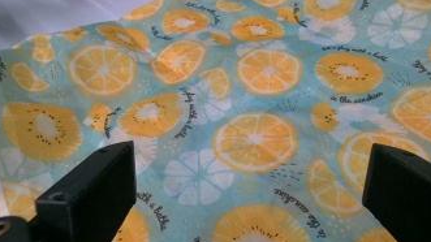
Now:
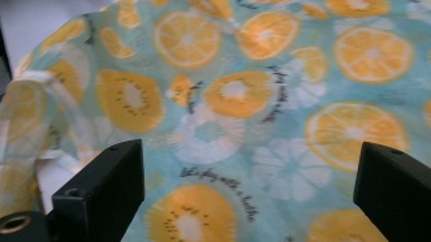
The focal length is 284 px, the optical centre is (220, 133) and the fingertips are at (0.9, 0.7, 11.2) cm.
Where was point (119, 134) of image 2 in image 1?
[30, 164]
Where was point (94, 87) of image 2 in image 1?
[0, 119]
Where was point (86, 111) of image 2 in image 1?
out of view
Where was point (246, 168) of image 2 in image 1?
[158, 181]
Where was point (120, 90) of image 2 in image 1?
[31, 121]
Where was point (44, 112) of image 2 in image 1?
out of view
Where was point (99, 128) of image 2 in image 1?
[7, 159]
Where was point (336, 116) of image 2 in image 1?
[239, 126]
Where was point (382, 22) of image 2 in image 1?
[276, 44]
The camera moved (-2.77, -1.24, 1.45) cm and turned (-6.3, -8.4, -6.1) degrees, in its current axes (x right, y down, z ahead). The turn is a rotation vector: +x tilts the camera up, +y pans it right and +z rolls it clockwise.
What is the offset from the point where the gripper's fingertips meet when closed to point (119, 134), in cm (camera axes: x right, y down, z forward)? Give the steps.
In image 1: (30, 164)
Lens distortion: small
Without the rotation = (30, 164) rotated by (6.3, 8.4, 6.1) degrees = (85, 115)
Shift in x = 85 − 119 = -34 px
Pixels from centre = 85 − 220 = -135 px
Depth = (focal length × move right − pixels from centre × move ahead) / shift = (284 × (-2.77) − (-135) × 1.45) / (-34) = (-786.68 − (-195.75)) / (-34) = -590.93 / (-34) = 17.4 cm
Right of the camera = (x − centre x) × depth / focal length = (119 − 220) × 17.4 / 284 = -6.2 cm
Down from the camera = (y − centre y) × depth / focal length = (134 − 133) × 17.4 / 284 = 0.1 cm
Offset = (right, down, depth) − fingertips = (-6.2, 0.1, 17.4) − (0.9, 0.7, 11.2) = (-7.1, -0.6, 6.2) cm
Between the fingers? no
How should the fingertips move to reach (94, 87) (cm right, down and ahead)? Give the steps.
In image 1: (0, 119)
Lens distortion: small
Without the rotation = (0, 119) rotated by (6.3, 8.4, 6.1) degrees = (62, 71)
Shift in x = 62 − 94 = -32 px
Pixels from centre = 62 − 220 = -158 px
Depth = (focal length × move right − pixels from centre × move ahead) / shift = (284 × (-2.77) − (-158) × 1.45) / (-32) = (-786.68 − (-229.1)) / (-32) = -557.58 / (-32) = 17.4 cm
Right of the camera = (x − centre x) × depth / focal length = (94 − 220) × 17.4 / 284 = -7.7 cm
Down from the camera = (y − centre y) × depth / focal length = (87 − 133) × 17.4 / 284 = -2.8 cm
Offset = (right, down, depth) − fingertips = (-7.7, -2.8, 17.4) − (0.9, 0.7, 11.2) = (-8.6, -3.5, 6.2) cm
Between the fingers? no
